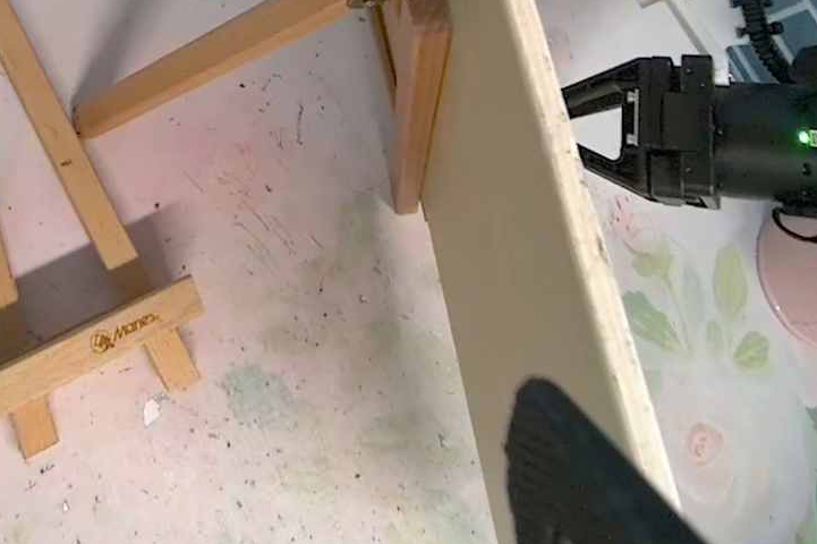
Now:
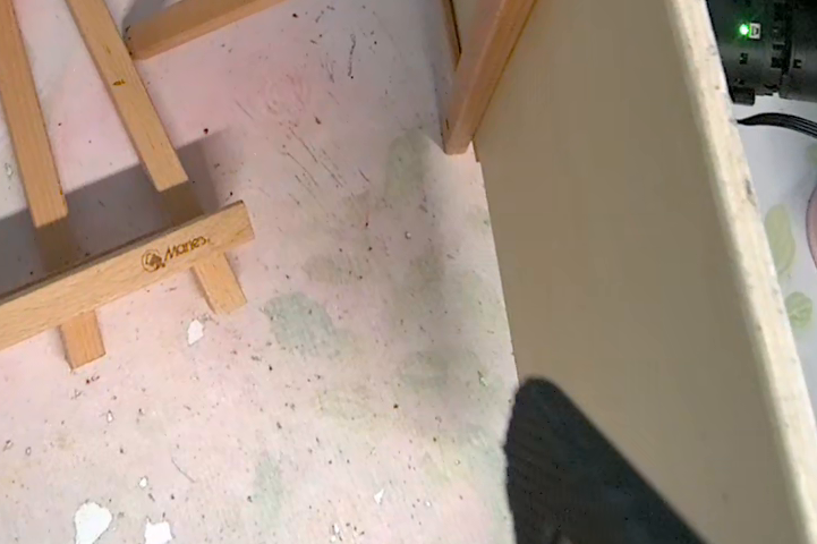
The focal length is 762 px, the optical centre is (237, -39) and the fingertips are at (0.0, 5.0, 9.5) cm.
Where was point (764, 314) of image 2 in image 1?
[621, 363]
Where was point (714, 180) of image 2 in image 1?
[570, 239]
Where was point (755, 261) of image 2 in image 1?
[608, 314]
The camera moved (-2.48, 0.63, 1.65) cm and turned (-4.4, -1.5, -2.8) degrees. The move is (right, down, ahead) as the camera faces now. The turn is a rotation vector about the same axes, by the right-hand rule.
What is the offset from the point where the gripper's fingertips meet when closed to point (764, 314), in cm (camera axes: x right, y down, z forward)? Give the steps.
Same point in image 1: (621, 363)
Lens distortion: small
With the camera's turn undone = (621, 363) rotated by (4.4, 1.5, 2.8) degrees = (613, 314)
Disparity in x = 613 − 764 = -151 px
Pixels from centre = 613 − 237 = 376 px
Depth = (focal length × move right − pixels from centre × move ahead) ÷ disparity = (762 × (-2.48) − 376 × 1.65) ÷ (-151) = (-1889.76 − 620.4) ÷ (-151) = -2510.16 ÷ (-151) = 16.6 cm
Right of the camera ≈ 11.5 cm
Down from the camera ≈ 7.2 cm
From the fingertips = (right, down, depth) − fingertips = (11.5, 7.2, 16.6) − (0.0, 5.0, 9.5) = (11.5, 2.2, 7.1) cm
Between the fingers? no
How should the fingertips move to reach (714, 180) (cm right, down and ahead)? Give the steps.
Same point in image 1: (570, 239)
Lens distortion: small
With the camera's turn undone = (570, 239) rotated by (4.4, 1.5, 2.8) degrees = (573, 193)
Disparity in x = 573 − 714 = -141 px
Pixels from centre = 573 − 237 = 336 px
Depth = (focal length × move right − pixels from centre × move ahead) ÷ disparity = (762 × (-2.48) − 336 × 1.65) ÷ (-141) = (-1889.76 − 554.4) ÷ (-141) = -2444.16 ÷ (-141) = 17.3 cm
Right of the camera ≈ 10.9 cm
Down from the camera ≈ 4.6 cm
From the fingertips = (right, down, depth) − fingertips = (10.9, 4.6, 17.3) − (0.0, 5.0, 9.5) = (10.9, -0.4, 7.8) cm
Between the fingers? no
